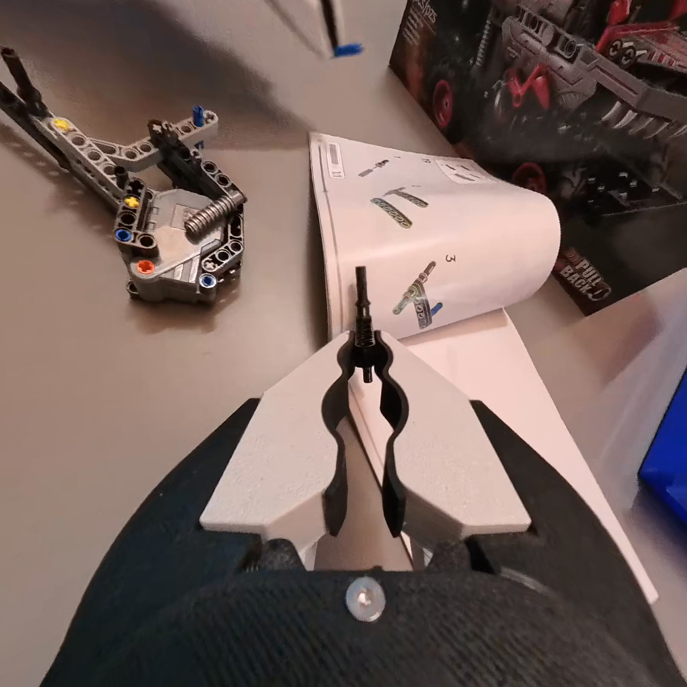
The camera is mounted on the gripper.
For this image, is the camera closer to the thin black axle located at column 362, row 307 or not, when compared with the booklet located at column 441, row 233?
Yep
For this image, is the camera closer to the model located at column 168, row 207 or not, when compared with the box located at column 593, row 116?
Yep
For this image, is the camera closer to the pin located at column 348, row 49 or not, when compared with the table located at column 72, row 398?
Nope
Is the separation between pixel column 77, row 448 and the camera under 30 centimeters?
Yep
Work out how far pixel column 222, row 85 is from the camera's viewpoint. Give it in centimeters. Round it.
25 centimeters
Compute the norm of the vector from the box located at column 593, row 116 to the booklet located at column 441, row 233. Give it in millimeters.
123 millimeters
